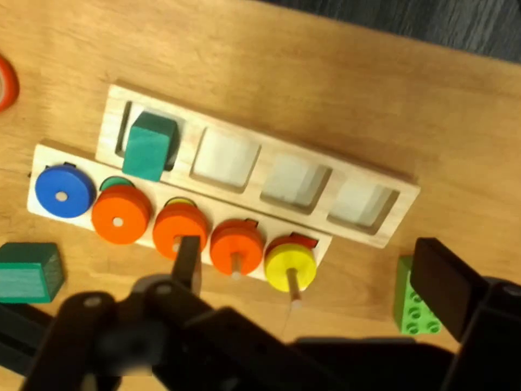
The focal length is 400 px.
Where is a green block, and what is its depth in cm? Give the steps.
Location: (26, 269)
Opposite edges: (25, 243), (25, 302)
Size in the image = 302 − 243 = 59 px
Real size ≈ 4.4 cm
Distance = focal length × real size ÷ size in the image = 400 × 4.4 ÷ 59 = 29.8 cm
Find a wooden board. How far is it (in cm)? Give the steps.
Location: (347, 172)
Opposite edges: (103, 119), (400, 221)
Size in the image = √((400 − 103)² + (221 − 119)²) = 314 px
Real size ≈ 21.2 cm
Distance = focal length × real size ÷ size in the image = 400 × 21.2 ÷ 314 = 27.0 cm
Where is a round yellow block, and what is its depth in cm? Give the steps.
Location: (291, 256)
Opposite edges: (264, 270), (315, 264)
Size in the image = √((315 − 264)² + (270 − 264)²) = 51 px
Real size ≈ 3.6 cm
Distance = focal length × real size ÷ size in the image = 400 × 3.6 ÷ 51 = 28.2 cm
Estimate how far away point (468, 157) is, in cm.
27.6
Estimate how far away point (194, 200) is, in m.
0.278
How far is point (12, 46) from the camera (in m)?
0.247
